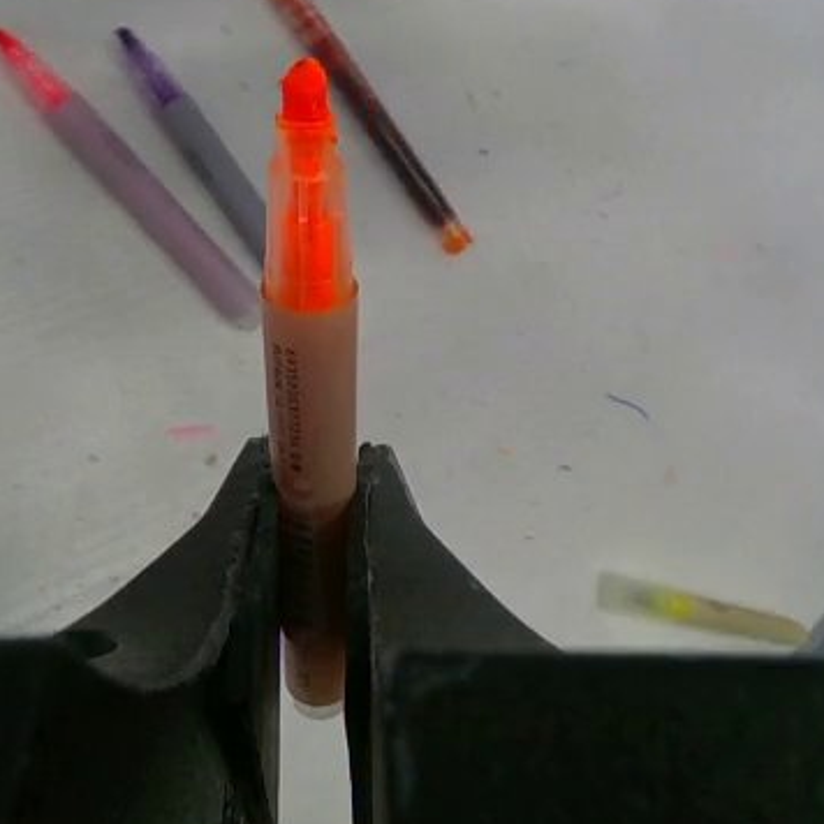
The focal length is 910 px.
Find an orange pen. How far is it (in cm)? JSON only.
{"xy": [309, 292], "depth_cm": 9.7}
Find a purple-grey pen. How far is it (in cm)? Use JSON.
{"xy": [72, 119], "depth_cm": 24.0}
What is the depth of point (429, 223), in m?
0.315
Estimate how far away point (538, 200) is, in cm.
35.0
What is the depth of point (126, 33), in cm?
25.7
